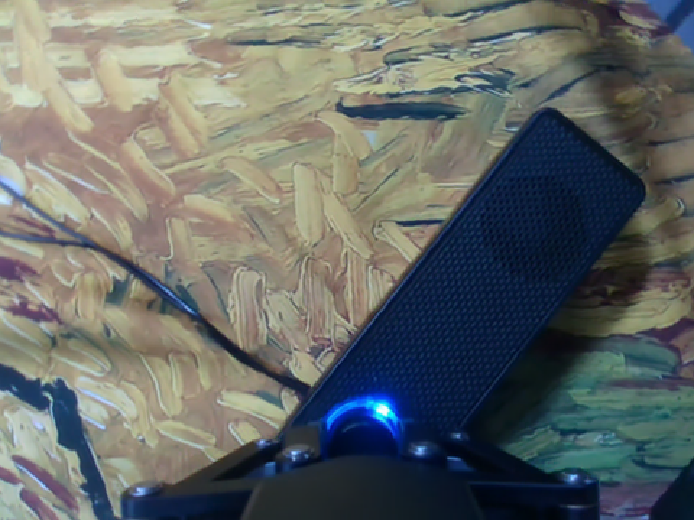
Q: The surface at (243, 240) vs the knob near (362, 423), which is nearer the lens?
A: The knob near (362, 423)
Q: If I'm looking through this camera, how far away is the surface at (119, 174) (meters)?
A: About 0.319 m
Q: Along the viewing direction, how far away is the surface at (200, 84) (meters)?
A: About 0.320 m
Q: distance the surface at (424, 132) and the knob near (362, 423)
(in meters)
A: About 0.145 m
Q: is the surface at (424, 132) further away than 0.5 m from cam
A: No
